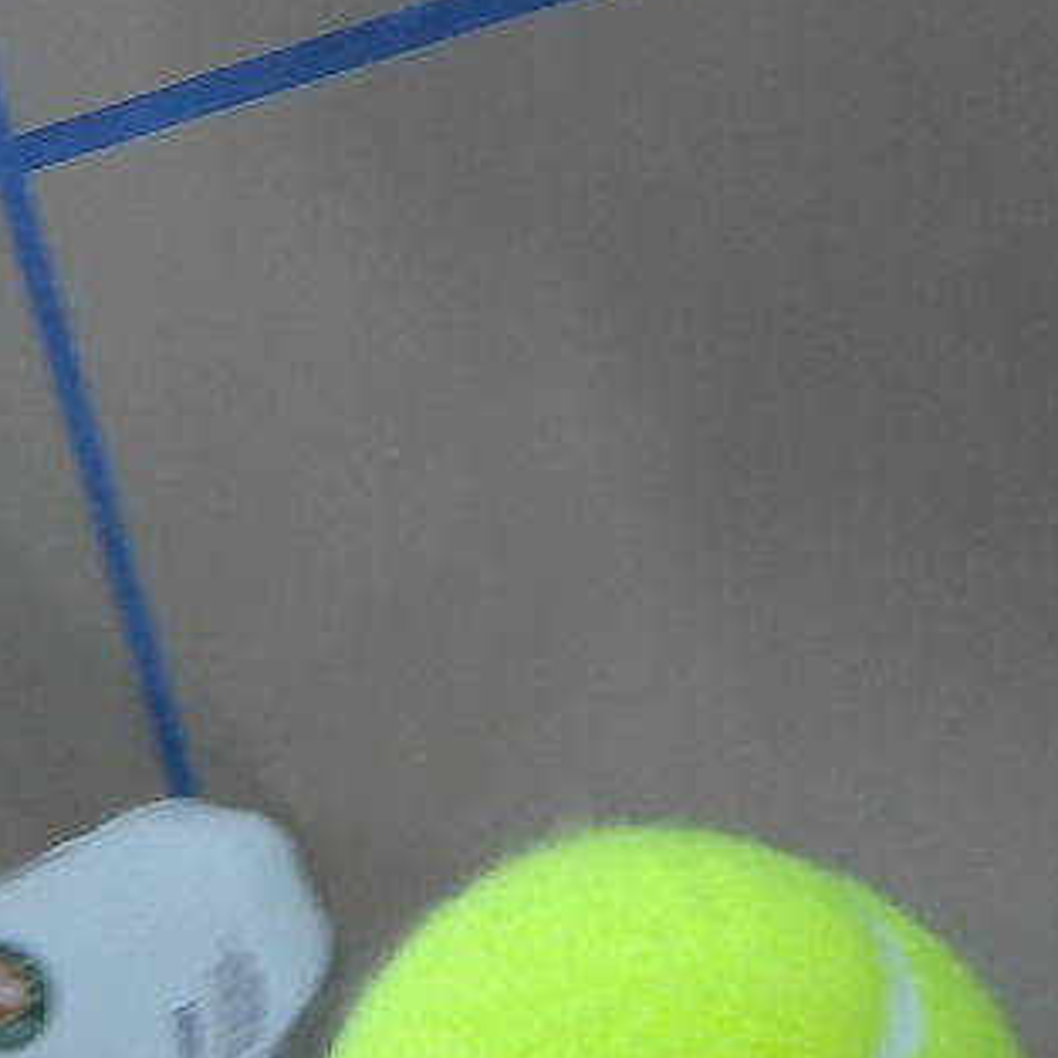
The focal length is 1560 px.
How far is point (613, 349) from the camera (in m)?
0.372
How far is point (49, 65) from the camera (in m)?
0.419
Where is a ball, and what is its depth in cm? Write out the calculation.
Pixel: (643, 995)
Opposite edges: (359, 998), (988, 998)
Apparent size = 988 − 359 = 629 px
Physical size ≈ 5.2 cm
Distance = focal length × physical size ÷ apparent size = 1560 × 5.2 ÷ 629 = 12.9 cm
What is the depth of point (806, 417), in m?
0.358
